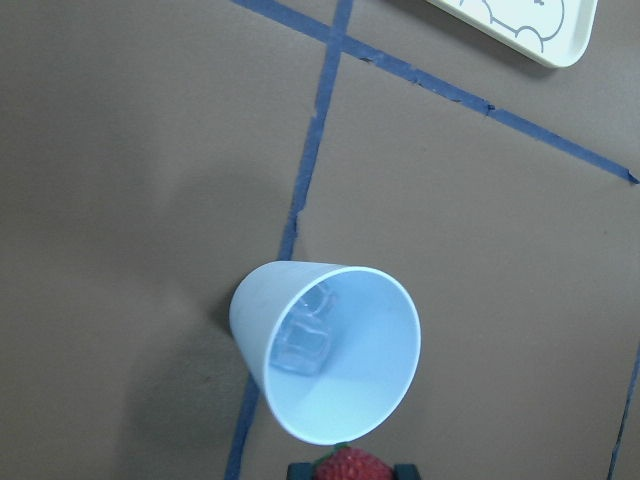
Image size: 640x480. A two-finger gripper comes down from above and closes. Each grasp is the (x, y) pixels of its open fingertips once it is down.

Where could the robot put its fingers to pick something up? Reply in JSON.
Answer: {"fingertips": [[236, 381], [324, 245]]}

